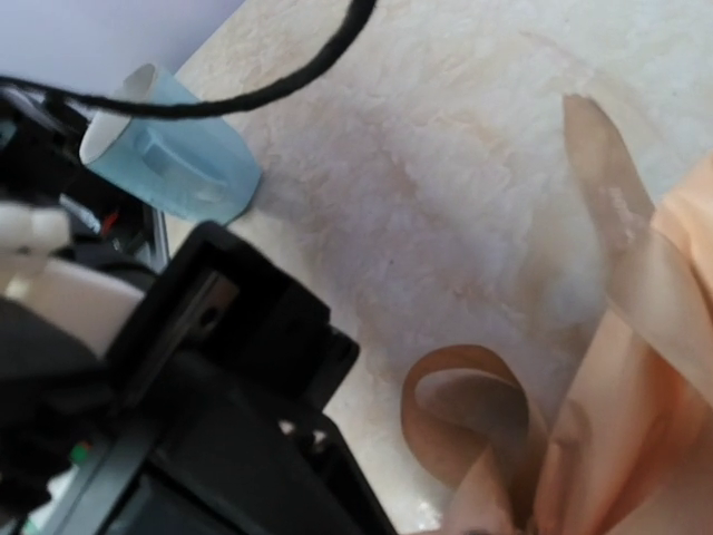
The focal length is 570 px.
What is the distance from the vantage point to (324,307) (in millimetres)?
161

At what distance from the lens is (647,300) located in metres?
0.149

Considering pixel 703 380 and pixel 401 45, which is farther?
pixel 401 45

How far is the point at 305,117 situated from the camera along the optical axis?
1.365 ft

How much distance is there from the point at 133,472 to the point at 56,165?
149mm

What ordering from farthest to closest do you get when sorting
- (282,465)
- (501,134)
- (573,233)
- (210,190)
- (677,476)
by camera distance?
(210,190)
(501,134)
(573,233)
(677,476)
(282,465)

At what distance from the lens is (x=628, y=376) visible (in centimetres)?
14.7

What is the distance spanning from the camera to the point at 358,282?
303 mm

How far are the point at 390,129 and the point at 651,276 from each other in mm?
223

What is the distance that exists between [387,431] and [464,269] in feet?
0.273

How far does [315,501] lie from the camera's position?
0.106m

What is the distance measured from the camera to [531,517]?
0.516ft

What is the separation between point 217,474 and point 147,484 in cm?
1.5

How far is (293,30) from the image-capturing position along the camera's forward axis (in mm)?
507

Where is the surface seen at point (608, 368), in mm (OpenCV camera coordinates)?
(73, 28, 152)

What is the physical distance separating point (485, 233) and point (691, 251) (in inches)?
4.76

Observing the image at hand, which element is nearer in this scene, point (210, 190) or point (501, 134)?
point (501, 134)

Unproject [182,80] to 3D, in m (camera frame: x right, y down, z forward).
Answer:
(-0.197, -0.219, 0.632)

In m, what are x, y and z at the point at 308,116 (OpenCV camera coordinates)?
(-0.032, -0.113, 0.416)

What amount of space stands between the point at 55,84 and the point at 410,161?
557 millimetres

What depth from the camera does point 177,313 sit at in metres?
0.126

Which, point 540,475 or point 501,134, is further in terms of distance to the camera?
point 501,134

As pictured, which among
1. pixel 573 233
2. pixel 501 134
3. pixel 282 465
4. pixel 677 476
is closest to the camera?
pixel 282 465
